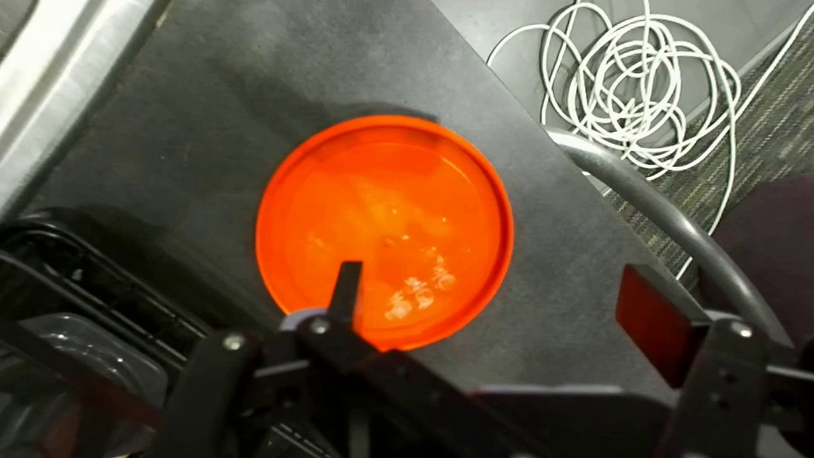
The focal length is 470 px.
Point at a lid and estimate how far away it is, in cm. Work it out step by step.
Position in the image: (388, 191)
Edge pixels: (268, 183), (505, 273)
Size in pixels = √((505 - 268)² + (273 - 183)²) = 254 px
Physical size ≈ 15.6 cm
Distance = focal length × physical size / size in pixels = 470 × 15.6 / 254 = 28.9 cm
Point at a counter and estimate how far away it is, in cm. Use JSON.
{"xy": [210, 146], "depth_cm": 25.8}
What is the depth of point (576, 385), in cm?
36.5
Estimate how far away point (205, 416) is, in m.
0.083
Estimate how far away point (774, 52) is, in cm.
116.4
